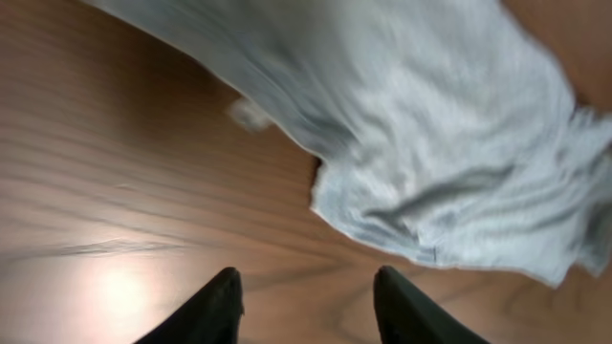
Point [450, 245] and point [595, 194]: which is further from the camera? point [595, 194]
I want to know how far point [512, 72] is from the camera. 25.1 centimetres
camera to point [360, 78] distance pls 18.8 centimetres
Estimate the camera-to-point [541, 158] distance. 30.3 centimetres
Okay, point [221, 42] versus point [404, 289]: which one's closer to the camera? point [404, 289]
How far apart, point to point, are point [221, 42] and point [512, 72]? 23.3 centimetres
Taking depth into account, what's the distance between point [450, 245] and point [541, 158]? 13.5 centimetres
